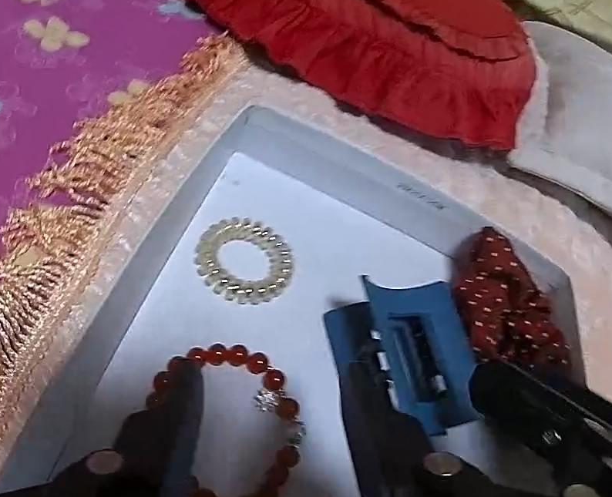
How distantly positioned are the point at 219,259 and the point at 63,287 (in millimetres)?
67

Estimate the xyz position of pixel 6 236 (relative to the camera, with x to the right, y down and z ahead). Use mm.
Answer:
(-127, -6, 173)

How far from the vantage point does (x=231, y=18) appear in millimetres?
309

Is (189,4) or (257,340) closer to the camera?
(257,340)

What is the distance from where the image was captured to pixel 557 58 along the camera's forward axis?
16.92 inches

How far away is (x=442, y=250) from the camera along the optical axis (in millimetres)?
260

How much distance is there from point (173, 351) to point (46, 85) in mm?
177

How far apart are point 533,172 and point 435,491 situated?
1.078ft

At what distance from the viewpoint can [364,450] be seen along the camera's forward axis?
89 mm

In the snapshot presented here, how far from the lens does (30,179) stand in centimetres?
19.4

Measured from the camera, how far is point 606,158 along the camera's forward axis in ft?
1.112

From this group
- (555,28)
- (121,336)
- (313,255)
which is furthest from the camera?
(555,28)

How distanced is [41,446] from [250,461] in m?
0.073

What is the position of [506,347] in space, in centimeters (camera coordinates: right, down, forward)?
(9.3, 4.4, 20.2)

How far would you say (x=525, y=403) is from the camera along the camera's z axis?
4.97 inches

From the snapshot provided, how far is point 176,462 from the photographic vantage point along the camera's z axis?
8.5 cm

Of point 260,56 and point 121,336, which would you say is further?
point 260,56

